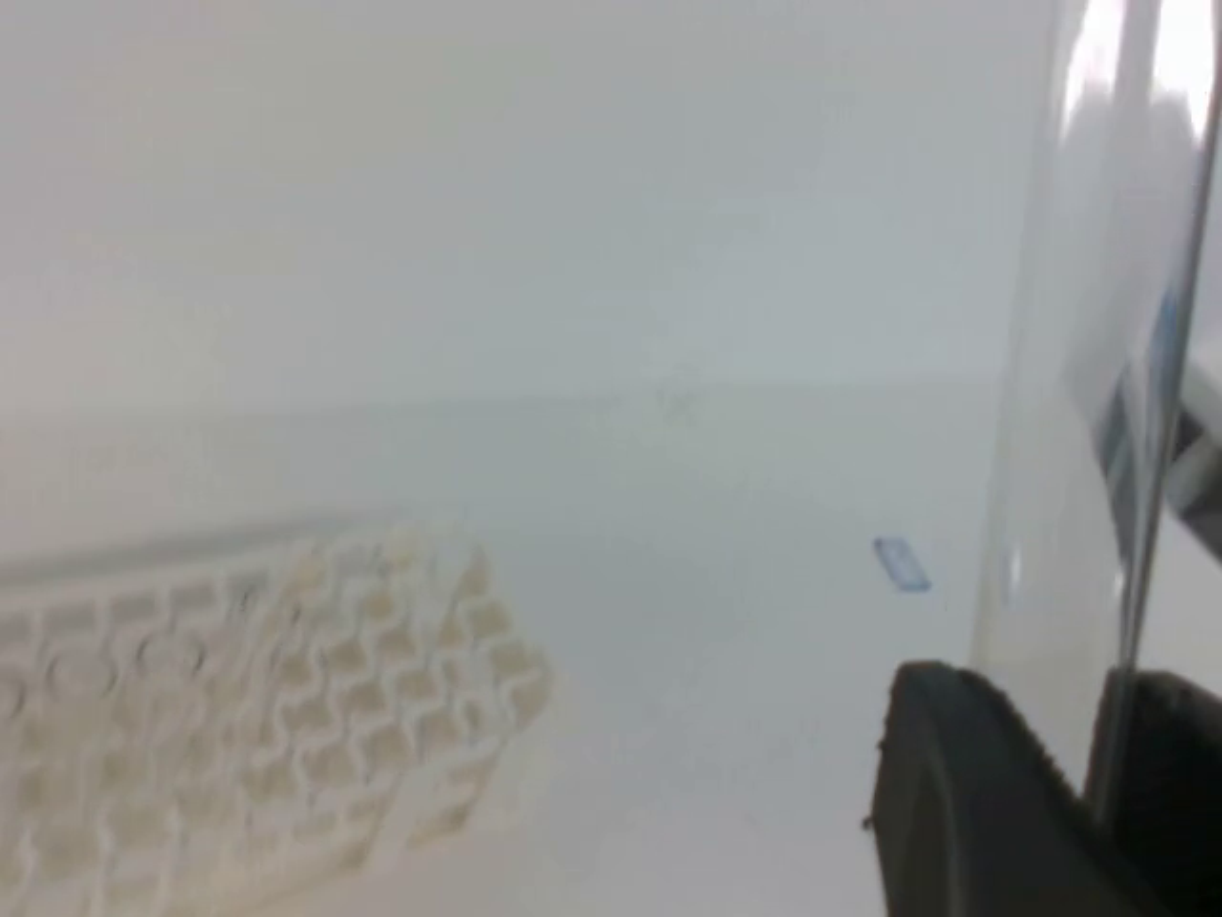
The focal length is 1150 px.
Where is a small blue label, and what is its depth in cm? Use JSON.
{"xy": [898, 558], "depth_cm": 69.8}
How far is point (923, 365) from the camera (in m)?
0.77
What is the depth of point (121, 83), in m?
0.44
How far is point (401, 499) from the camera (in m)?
0.58
